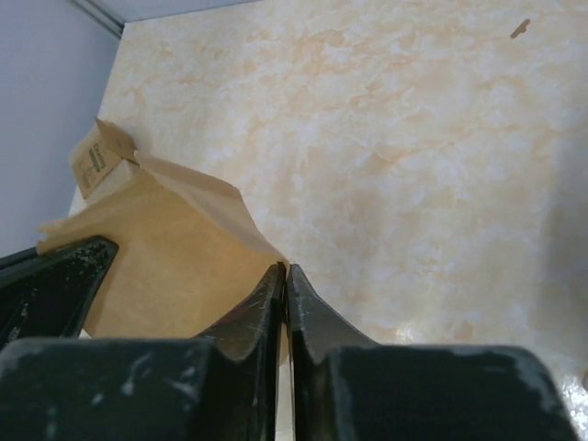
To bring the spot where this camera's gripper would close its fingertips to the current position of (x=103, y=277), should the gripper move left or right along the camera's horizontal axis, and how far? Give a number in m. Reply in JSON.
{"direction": "left", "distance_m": 0.086}

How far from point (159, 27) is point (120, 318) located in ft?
2.17

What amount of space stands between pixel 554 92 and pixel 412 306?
0.872 ft

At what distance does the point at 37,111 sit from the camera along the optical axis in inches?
25.53

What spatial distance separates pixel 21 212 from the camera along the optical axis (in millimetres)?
651

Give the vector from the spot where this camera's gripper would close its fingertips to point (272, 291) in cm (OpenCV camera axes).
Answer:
(-0.3, 0.1, -3.9)

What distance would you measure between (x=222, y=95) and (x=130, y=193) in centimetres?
44.4

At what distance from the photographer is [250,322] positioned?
87 millimetres

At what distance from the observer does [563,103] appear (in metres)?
0.36

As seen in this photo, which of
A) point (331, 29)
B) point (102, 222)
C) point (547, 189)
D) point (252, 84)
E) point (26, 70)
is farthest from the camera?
point (26, 70)

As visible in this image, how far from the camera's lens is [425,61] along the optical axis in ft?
1.42

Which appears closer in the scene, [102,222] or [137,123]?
[102,222]

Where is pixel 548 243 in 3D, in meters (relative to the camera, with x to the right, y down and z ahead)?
(0.245, 0.019, 0.343)

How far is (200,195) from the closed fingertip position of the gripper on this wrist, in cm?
5.3

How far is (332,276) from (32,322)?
0.32 metres

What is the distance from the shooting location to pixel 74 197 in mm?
668

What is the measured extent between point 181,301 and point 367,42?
43.2 centimetres

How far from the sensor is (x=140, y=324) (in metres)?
0.18

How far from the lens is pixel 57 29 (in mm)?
656

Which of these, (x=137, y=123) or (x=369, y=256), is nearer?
(x=369, y=256)

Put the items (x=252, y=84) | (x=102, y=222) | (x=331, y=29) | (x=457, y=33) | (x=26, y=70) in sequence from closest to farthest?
1. (x=102, y=222)
2. (x=457, y=33)
3. (x=331, y=29)
4. (x=252, y=84)
5. (x=26, y=70)

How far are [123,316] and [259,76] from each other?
1.477 feet

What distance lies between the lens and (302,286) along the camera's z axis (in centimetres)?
11.5

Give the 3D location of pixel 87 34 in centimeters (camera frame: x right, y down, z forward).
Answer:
(-40.8, -37.4, 70.4)

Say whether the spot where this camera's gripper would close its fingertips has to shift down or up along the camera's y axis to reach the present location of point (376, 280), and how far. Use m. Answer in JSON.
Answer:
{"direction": "down", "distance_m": 0.044}

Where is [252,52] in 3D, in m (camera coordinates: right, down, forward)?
(-0.064, -0.264, 0.553)

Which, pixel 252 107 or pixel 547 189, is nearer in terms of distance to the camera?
pixel 547 189
